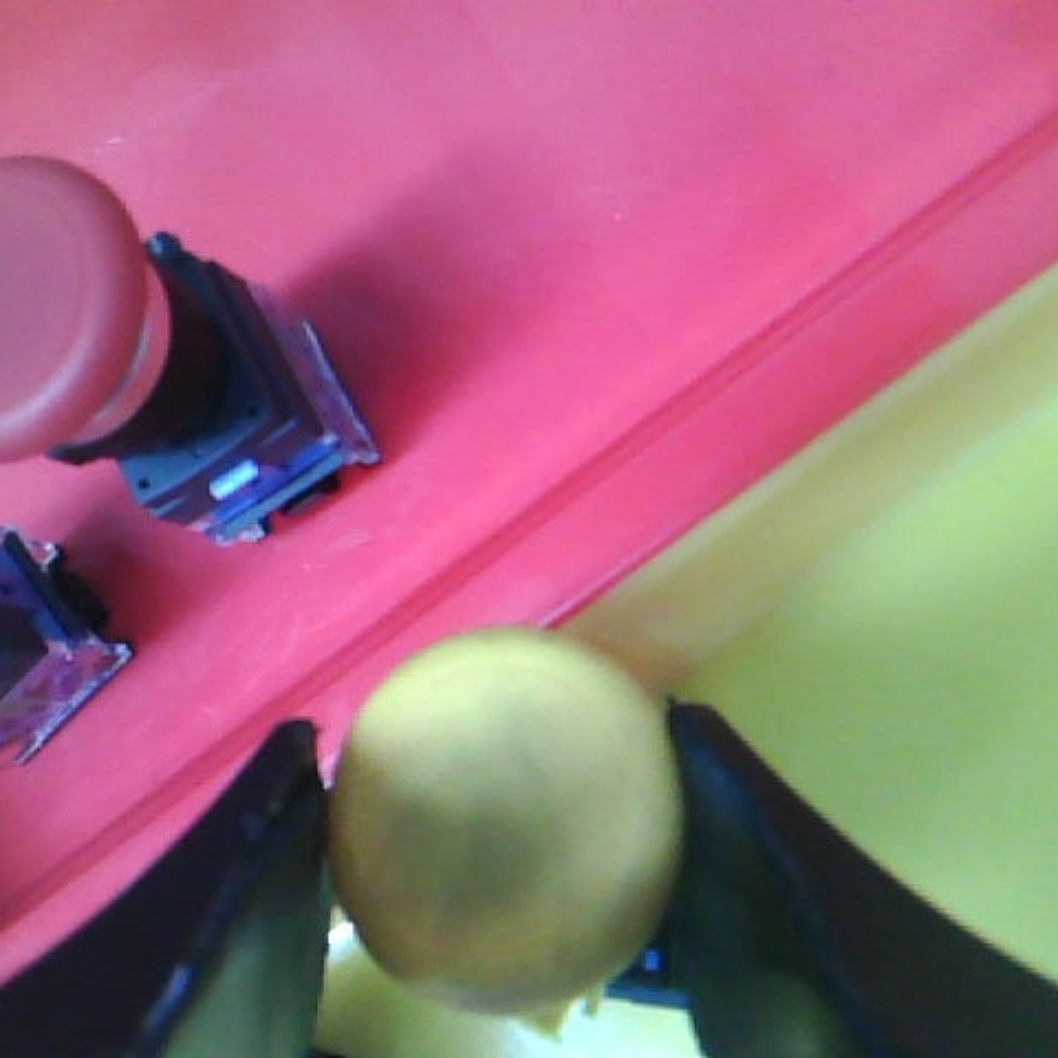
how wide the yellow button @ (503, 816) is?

The yellow button @ (503, 816) is roughly 33 mm across.

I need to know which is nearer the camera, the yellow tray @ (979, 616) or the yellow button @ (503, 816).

Measured from the camera, the closer of the yellow tray @ (979, 616) and the yellow button @ (503, 816) is the yellow button.

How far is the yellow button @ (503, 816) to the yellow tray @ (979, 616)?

A straight line from the yellow button @ (503, 816) to the yellow tray @ (979, 616) would be 101 mm long.

